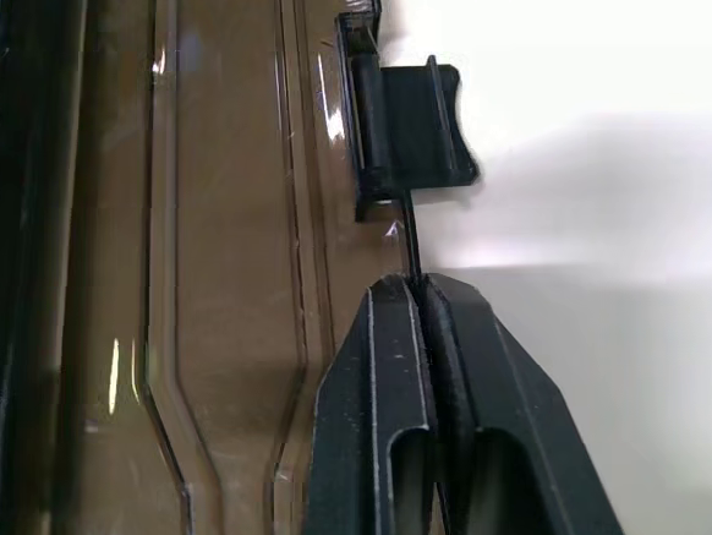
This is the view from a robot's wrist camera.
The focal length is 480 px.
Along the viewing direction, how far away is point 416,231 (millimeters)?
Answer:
108 millimeters
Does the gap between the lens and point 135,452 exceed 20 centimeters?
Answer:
no
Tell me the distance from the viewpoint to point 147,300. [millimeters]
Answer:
106 millimeters
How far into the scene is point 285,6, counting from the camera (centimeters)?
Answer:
12.6 centimeters
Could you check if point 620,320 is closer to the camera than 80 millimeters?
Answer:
no
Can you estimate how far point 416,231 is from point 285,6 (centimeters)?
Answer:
7.1 centimeters
